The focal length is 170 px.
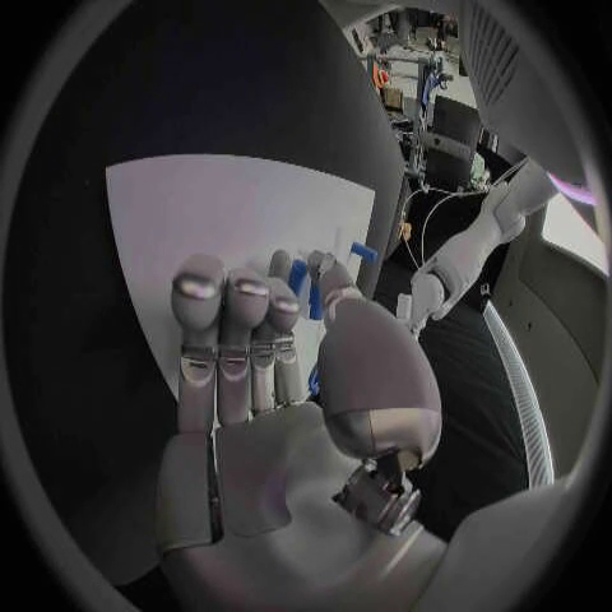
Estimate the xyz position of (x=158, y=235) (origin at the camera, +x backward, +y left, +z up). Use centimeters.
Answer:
(-7.0, 7.7, 3.0)

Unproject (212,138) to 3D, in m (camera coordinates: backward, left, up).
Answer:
(-0.074, 0.052, 0.078)

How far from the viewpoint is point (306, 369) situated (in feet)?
1.064

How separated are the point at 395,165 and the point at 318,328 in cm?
45.7

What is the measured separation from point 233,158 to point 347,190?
0.173 metres

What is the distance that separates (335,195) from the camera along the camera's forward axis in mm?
197

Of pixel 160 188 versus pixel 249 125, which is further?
pixel 249 125

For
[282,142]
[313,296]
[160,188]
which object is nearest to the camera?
[160,188]

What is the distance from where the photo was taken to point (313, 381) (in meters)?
0.364

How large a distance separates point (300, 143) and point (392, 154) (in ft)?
1.228

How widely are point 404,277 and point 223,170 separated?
2.570 meters

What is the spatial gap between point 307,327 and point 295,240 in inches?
4.87

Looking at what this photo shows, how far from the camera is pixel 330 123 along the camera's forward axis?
14.6 centimetres

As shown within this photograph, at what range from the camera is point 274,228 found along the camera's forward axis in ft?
0.458

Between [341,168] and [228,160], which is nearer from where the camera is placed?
[228,160]

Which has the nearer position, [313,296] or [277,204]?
[277,204]

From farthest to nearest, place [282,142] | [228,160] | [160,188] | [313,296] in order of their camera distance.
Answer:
[313,296] > [282,142] > [228,160] > [160,188]

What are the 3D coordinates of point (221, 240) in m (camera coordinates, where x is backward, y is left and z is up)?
(-0.104, 0.054, 0.035)

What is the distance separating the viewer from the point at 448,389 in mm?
942

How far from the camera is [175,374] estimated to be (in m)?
0.104

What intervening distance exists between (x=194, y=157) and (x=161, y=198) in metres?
0.026

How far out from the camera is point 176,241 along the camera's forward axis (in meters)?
0.080

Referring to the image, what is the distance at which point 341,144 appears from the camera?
17.3cm
